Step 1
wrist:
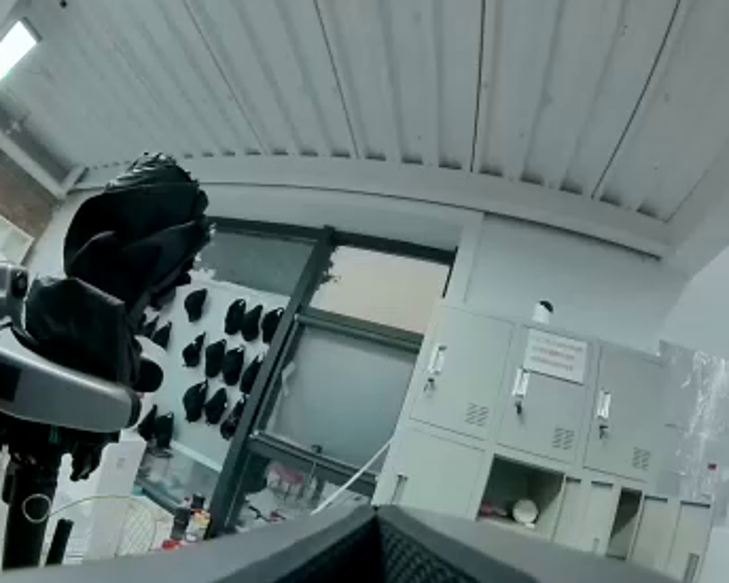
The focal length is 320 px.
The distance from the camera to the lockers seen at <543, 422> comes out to 0.87 metres.
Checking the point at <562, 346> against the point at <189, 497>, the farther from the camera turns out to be the point at <189, 497>.
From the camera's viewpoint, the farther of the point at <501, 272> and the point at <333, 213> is the point at <333, 213>.
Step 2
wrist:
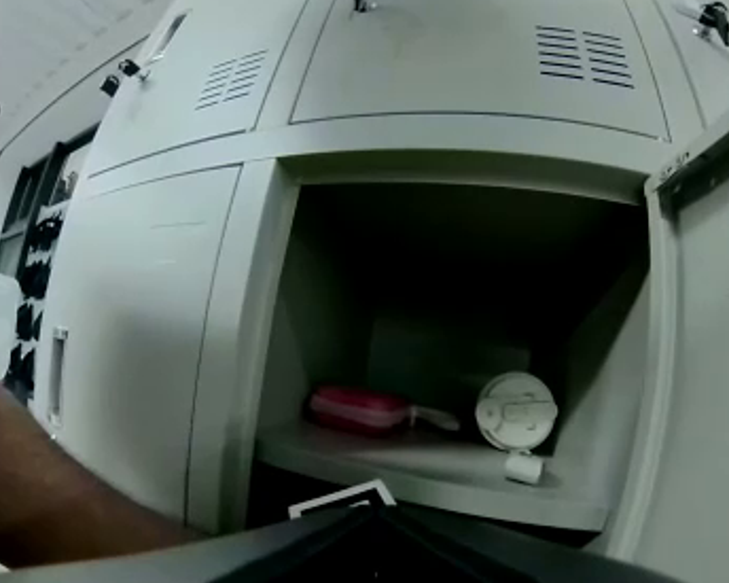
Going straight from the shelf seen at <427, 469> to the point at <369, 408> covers 0.10 metres.
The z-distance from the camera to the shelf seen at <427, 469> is 0.22 metres.
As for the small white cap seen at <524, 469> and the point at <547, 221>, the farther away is the point at <547, 221>.
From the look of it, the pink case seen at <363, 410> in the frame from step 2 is 0.31 metres from the camera.
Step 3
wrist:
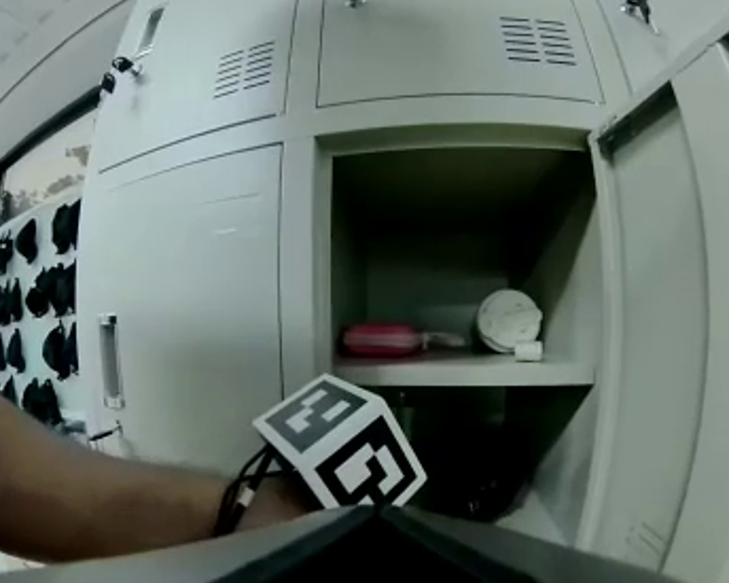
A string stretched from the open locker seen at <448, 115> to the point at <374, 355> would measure 0.28 metres.
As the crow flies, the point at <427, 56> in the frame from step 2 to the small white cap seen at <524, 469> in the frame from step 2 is 0.32 metres.
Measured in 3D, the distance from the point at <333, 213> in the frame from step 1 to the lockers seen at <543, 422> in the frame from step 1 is 1.79 metres.
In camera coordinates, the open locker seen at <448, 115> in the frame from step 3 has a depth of 0.25 metres.
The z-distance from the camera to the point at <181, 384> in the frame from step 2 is 0.20 metres.
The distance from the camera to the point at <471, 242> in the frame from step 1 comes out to 1.74 metres.
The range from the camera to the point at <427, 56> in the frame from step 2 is 0.21 metres.
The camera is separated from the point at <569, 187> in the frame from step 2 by 0.18 metres.
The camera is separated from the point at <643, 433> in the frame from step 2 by 0.12 metres.
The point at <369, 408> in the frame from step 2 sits 0.31 metres from the camera.
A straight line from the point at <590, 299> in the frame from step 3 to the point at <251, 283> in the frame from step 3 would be 0.33 metres long.
